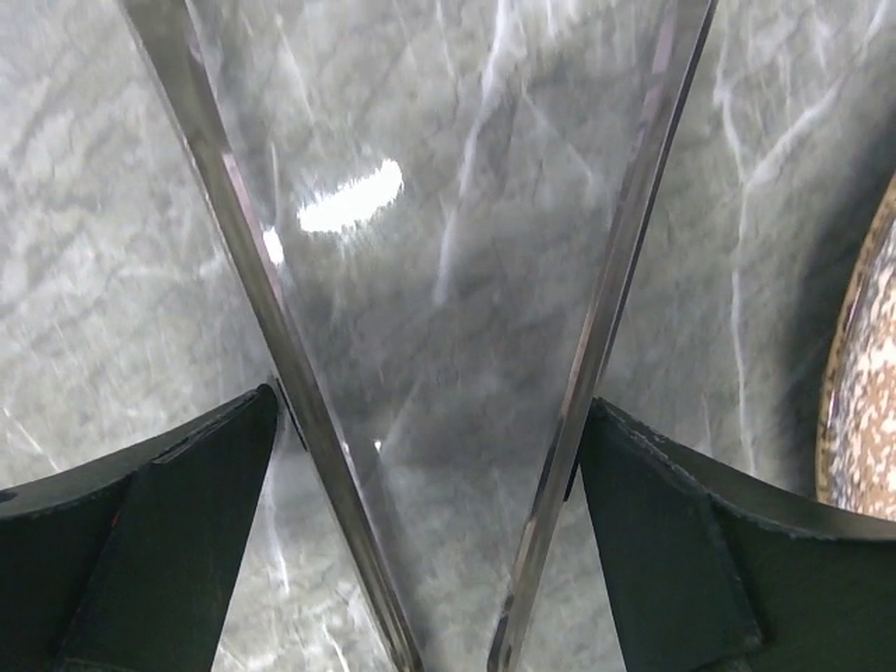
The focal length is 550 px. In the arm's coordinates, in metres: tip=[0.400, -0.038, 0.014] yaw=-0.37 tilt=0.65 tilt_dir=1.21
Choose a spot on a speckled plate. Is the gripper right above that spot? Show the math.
Speckled plate: pixel (857, 423)
Going straight down, the gripper lands at: (425, 400)
Offset right in the picture ≈ 0.109 m
Offset up in the picture ≈ 0.001 m
Picture right, in the arm's axes = (cos(yaw), sin(yaw)) = (cos(-0.37), sin(-0.37)) = (0.932, -0.362)
Picture up, in the arm's axes = (-sin(yaw), cos(yaw)) = (0.362, 0.932)
Move = offset right × picture right + offset up × picture up = 0.109 × (0.932, -0.362) + 0.001 × (0.362, 0.932) = (0.102, -0.039) m
New position = tip + move = (0.400, -0.038) + (0.102, -0.039) = (0.502, -0.077) m
Distance to move = √(0.102² + (-0.039)²) = 0.109 m
Lined up (within 0.02 m)? 0.109 ≥ 0.02, so no
